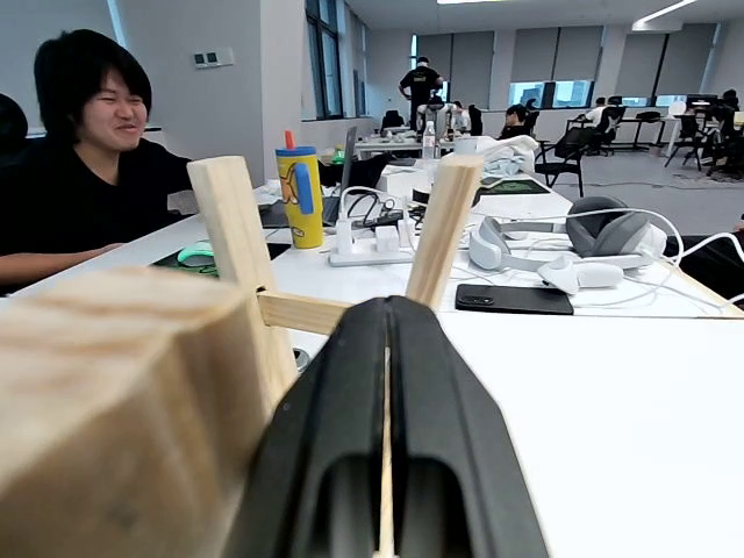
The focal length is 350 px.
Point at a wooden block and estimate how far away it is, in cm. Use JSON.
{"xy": [433, 272], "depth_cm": 17.7}
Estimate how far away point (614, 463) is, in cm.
27.7
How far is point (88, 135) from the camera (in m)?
0.855
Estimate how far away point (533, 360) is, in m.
0.396
